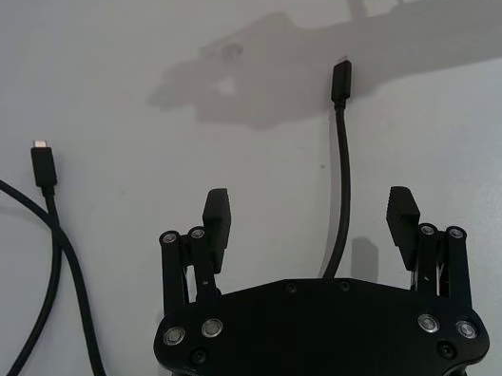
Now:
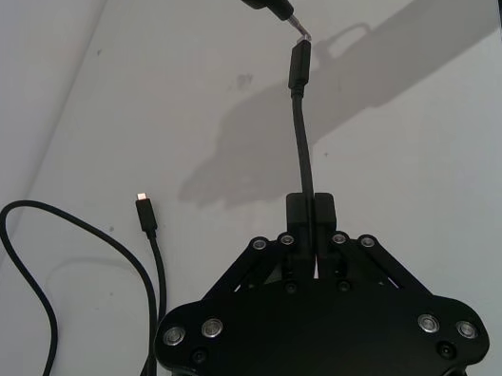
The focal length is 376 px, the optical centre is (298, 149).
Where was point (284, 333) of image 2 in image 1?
on the gripper
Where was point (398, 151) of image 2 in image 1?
[415, 179]
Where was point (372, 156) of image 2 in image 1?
[383, 177]
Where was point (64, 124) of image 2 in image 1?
out of view
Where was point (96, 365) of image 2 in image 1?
out of view
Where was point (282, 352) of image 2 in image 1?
on the gripper
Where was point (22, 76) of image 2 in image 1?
out of view
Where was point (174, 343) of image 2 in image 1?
on the gripper
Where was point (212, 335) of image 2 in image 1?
on the gripper
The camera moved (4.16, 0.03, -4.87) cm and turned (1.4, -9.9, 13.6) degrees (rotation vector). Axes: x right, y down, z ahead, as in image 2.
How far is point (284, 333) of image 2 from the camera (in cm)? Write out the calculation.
Match in image 1: it moves with the camera, so can't triangulate
Depth ≈ 9.9 cm
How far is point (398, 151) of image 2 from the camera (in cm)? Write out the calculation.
Match in image 1: (415, 179)
Lens distortion: small
Without the rotation = (415, 179) rotated by (-1.4, 9.9, -13.6) degrees = (496, 152)
Disparity in x = 496 − 398 = 98 px
Pixels from centre = 496 − 298 = 198 px
Depth = (focal length × move right − pixels from centre × move ahead) ÷ disparity = (376 × 4.16 − 198 × (-4.87)) ÷ 98 = (1564.16 − (-964.26)) ÷ 98 = 2528.42 ÷ 98 = 25.8 cm
